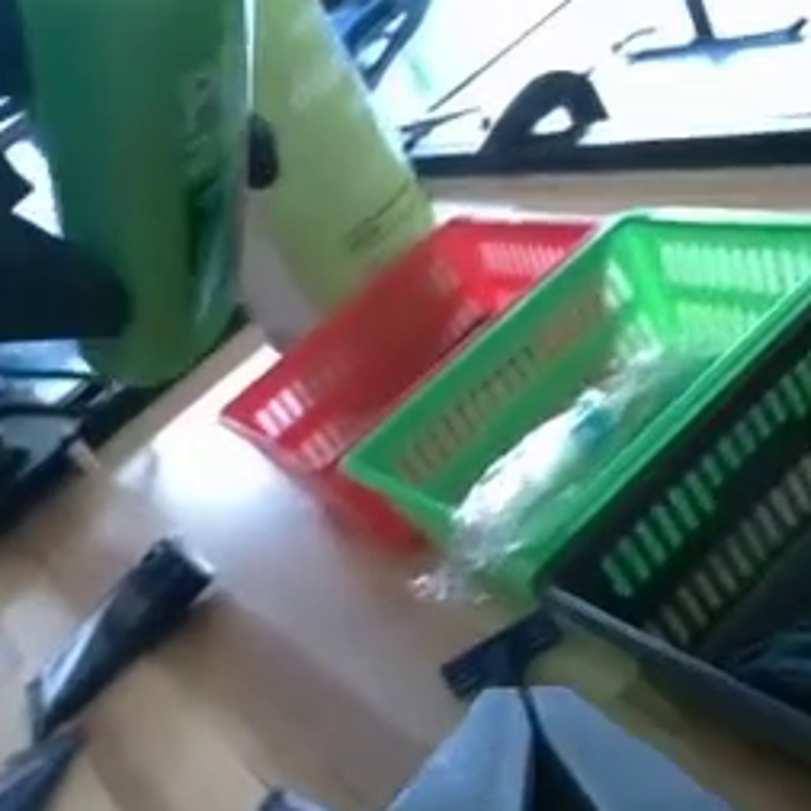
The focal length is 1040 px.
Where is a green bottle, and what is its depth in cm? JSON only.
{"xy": [133, 30], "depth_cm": 12.7}
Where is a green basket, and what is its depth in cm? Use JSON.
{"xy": [687, 283], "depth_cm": 38.4}
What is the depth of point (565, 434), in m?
0.313
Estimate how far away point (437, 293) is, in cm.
48.7
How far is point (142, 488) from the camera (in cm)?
58.2
